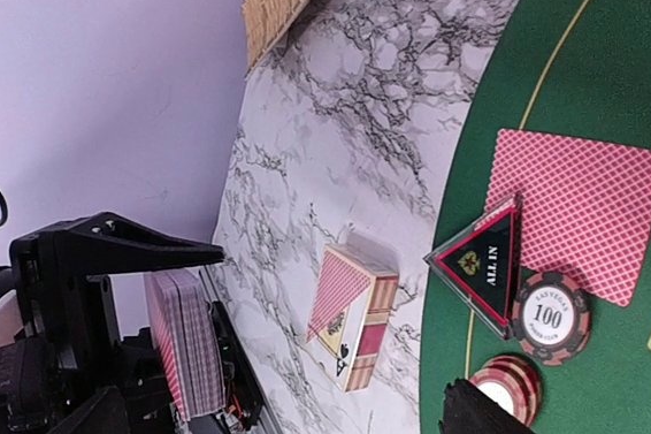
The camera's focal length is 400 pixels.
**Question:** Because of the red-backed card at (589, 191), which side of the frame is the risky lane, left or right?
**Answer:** right

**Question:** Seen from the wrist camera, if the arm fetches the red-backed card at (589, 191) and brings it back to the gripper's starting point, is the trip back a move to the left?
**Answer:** yes

